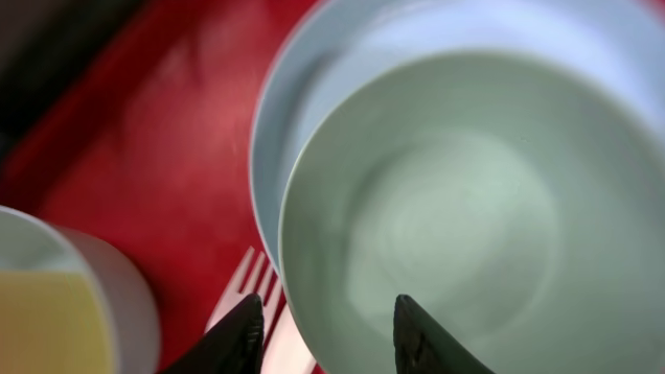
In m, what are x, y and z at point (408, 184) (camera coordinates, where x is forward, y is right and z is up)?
(0.147, 0.033, 0.001)

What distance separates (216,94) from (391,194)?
9.6 cm

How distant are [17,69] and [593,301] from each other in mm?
260

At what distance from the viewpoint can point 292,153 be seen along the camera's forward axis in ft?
0.48

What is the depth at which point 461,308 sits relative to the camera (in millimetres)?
140

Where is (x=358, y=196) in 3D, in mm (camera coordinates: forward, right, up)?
(142, 11, -4)

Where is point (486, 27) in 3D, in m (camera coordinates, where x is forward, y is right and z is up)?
(0.150, 0.069, 0.071)

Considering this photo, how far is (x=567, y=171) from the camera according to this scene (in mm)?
134

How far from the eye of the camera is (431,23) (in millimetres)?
152

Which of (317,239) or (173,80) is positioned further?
(173,80)

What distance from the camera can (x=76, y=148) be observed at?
16.5 centimetres

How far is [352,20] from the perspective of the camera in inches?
5.97

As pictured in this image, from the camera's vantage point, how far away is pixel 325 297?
132 millimetres

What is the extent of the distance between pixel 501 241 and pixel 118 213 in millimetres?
174

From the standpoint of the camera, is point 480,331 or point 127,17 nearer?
point 480,331

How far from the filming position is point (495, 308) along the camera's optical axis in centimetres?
13.8

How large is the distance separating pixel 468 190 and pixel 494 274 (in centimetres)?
3.6

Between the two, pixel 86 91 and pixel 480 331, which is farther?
pixel 86 91

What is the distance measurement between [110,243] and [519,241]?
184mm

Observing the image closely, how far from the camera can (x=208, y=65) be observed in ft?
0.54

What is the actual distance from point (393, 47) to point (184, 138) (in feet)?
0.35
